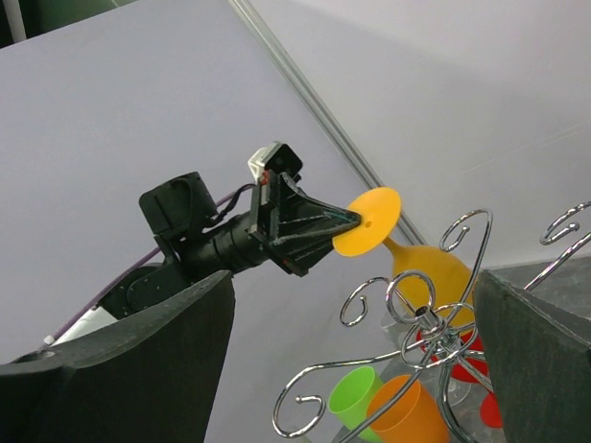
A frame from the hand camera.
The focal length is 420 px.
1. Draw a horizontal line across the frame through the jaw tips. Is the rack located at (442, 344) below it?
Yes.
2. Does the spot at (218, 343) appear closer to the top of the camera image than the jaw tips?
No.
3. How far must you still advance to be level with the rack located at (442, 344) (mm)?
27 mm along the approach axis.
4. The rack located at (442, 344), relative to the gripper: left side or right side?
Looks like right.
